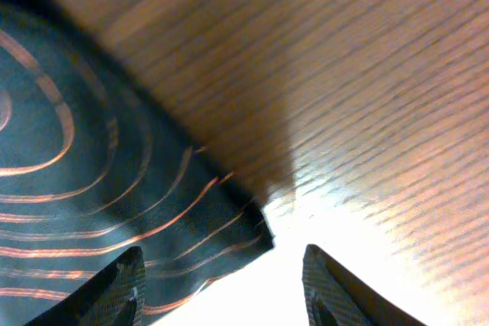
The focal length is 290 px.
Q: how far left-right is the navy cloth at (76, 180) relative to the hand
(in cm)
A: left: 4.9
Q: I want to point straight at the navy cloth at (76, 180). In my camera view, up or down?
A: up
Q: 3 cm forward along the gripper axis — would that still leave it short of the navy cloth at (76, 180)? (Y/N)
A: N
